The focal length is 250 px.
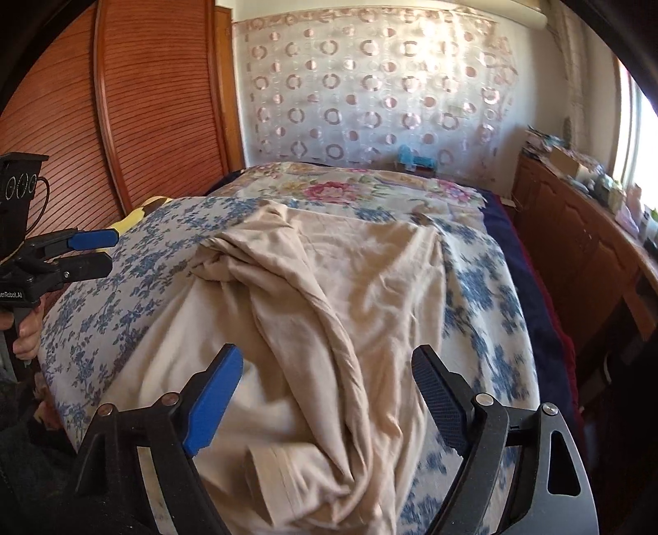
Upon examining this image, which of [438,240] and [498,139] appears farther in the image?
[498,139]

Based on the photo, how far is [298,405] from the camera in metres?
0.16

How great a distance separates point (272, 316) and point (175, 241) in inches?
9.79

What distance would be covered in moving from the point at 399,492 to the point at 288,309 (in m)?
0.16

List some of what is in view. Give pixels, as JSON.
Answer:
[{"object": "garment", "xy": [337, 313]}, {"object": "wooden wardrobe door", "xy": [103, 124]}, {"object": "hemmed cuff", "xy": [272, 478]}]

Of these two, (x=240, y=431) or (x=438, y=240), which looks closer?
(x=240, y=431)

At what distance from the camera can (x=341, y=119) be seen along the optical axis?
1.75m

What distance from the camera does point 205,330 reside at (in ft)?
0.70

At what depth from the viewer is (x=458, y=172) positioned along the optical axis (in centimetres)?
172.9

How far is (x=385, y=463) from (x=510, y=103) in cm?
225.1

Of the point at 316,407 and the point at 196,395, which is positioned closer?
the point at 196,395

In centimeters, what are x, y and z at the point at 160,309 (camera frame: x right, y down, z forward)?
(-18.5, 3.2, 23.6)

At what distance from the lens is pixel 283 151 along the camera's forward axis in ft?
6.74

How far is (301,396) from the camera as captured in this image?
0.528ft

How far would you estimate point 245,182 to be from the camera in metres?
1.21

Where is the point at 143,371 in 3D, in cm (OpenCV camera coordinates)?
(-16.7, 8.2, 17.5)

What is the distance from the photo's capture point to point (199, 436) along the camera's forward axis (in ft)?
0.20

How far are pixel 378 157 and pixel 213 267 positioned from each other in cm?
197.4
